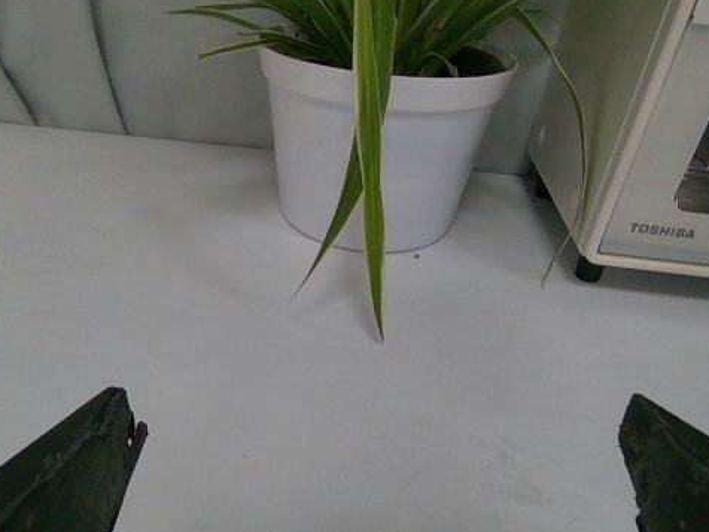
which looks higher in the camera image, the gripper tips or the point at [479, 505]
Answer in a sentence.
In the camera image, the gripper tips appear higher than the point at [479, 505].
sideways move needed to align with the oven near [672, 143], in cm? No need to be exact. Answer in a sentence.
To be in line with the oven near [672, 143], the fingertips should slide 20 cm to the right.
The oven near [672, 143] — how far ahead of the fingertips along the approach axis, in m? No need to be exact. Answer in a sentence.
The oven near [672, 143] lies ahead of the gripper tips, along the gripper axis, by 0.26 m.
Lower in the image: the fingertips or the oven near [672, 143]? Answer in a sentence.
In the image, the fingertips appear lower than the oven near [672, 143].
